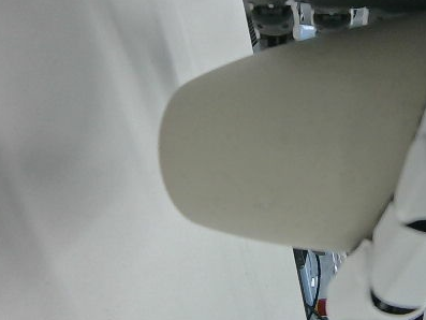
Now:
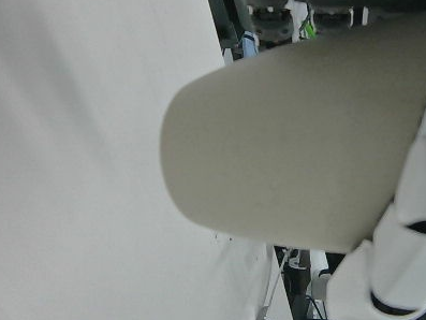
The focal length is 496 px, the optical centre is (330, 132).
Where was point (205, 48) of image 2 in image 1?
[291, 299]
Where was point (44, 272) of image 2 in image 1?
out of view
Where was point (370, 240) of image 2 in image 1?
moved
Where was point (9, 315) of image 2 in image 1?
out of view
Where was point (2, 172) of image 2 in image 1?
out of view
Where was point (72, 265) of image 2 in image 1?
out of view
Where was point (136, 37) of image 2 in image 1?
out of view
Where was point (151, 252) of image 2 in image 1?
out of view
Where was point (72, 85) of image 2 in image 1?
out of view
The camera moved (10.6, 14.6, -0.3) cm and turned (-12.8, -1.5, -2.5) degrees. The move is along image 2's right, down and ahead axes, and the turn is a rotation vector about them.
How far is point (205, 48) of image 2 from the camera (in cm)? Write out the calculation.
Same point in image 1: (291, 299)
Lens distortion: small
Corrected for the turn = (291, 299) rotated by (12.8, 1.5, 2.5) degrees = (301, 181)
Shift in y = 181 - 48 = 133 px
Pixels from centre = 181 - 132 = 49 px
Depth = (focal length * move down - pixels from centre * move ahead) / shift = (496 * 14.6 - 49 * (-0.3)) / 133 = (7241.6 - (-14.7)) / 133 = 7256.3 / 133 = 54.6 cm
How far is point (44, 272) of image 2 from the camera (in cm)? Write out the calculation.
Same point in image 1: out of view, so can't triangulate
Depth ~ 32.6 cm
